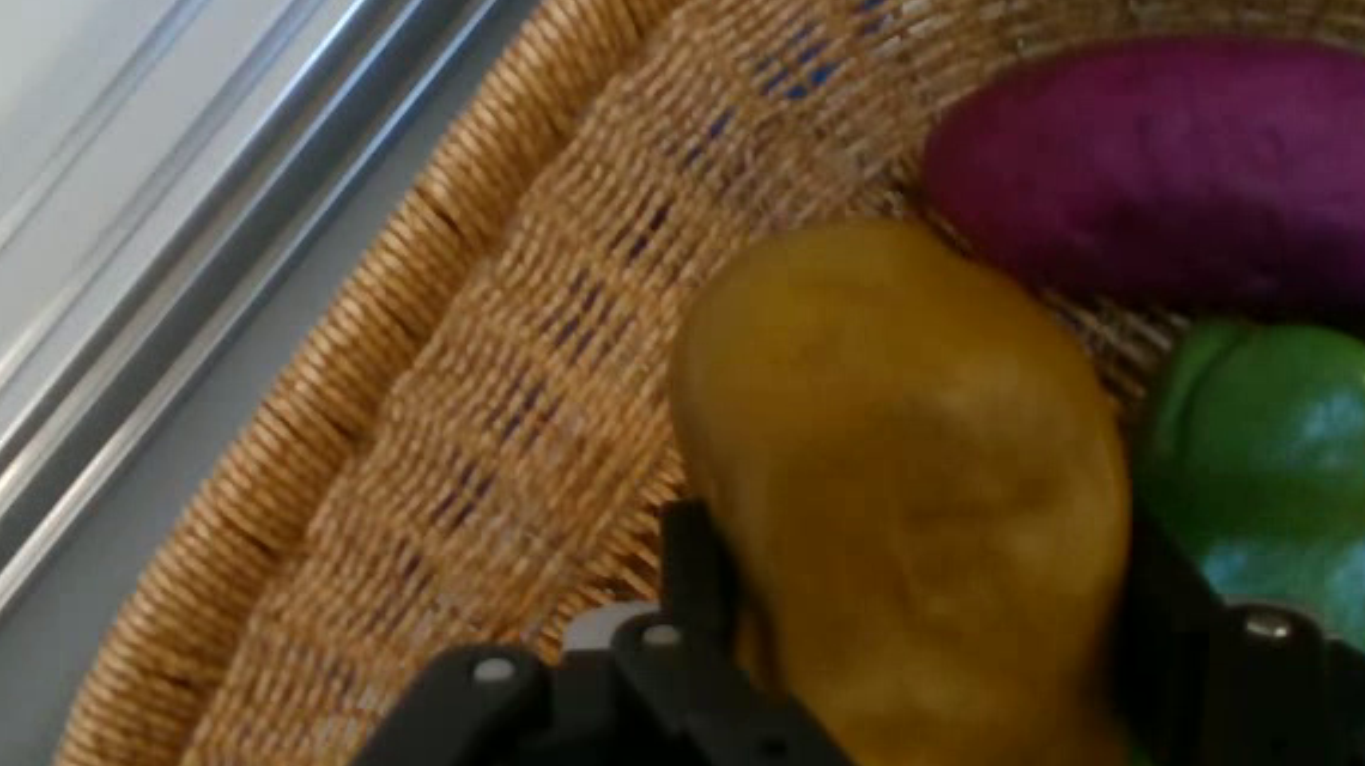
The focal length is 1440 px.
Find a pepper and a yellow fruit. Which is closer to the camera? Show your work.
Pepper: at (1282, 484), depth ~ 21.7 cm
Yellow fruit: at (908, 494), depth ~ 15.7 cm
Depths: 15.7 < 21.7
Closer to the camera: yellow fruit
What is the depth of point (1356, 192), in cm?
23.5
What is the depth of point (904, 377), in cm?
15.9
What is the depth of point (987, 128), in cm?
26.5
